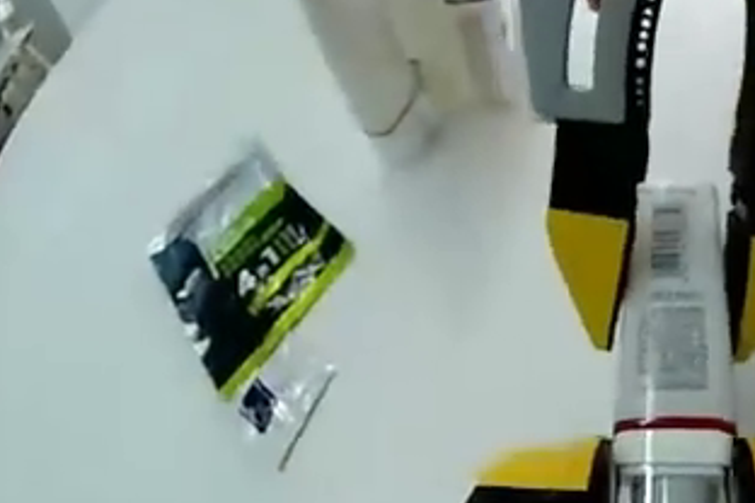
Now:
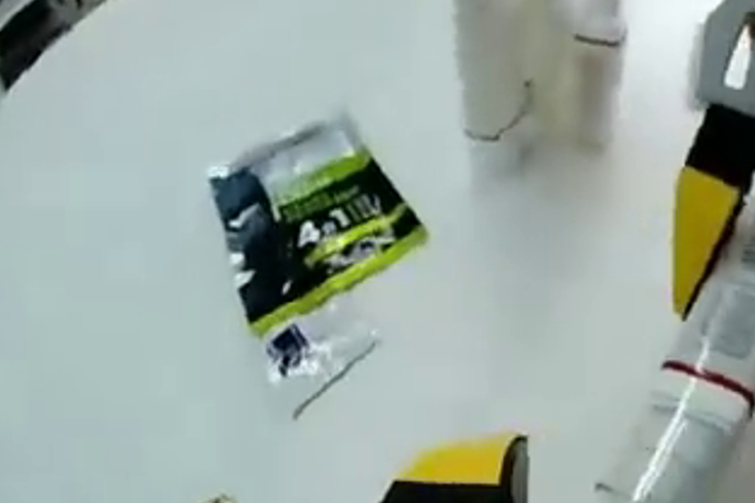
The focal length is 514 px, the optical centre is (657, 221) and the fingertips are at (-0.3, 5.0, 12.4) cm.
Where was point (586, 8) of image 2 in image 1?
out of view
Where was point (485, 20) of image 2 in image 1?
[340, 17]
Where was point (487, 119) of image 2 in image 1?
[376, 115]
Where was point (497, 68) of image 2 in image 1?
[372, 59]
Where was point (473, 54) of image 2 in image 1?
[339, 55]
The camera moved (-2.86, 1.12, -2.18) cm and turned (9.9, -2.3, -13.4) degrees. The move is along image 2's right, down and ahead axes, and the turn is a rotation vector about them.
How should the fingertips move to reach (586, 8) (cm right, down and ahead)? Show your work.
Match in image 1: out of view, so can't triangulate
Depth by eye ≈ 26.0 cm
Right of the camera ≈ -3.9 cm
Down from the camera ≈ -11.6 cm
Offset = (right, down, depth) - fingertips = (-3.9, -11.6, 26.0) - (-0.3, 5.0, 12.4) = (-3.6, -16.6, 13.6) cm
Would the fingertips close on that exact spot? no
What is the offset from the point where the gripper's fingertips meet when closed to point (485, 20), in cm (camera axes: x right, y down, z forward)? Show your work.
Match in image 1: (340, 17)
Lens distortion: too large to triangulate
Depth by eye ≈ 22.4 cm
Right of the camera ≈ -8.3 cm
Down from the camera ≈ -9.7 cm
Offset = (right, down, depth) - fingertips = (-8.3, -9.7, 22.4) - (-0.3, 5.0, 12.4) = (-8.0, -14.7, 10.0) cm
Would the fingertips close on that exact spot? no
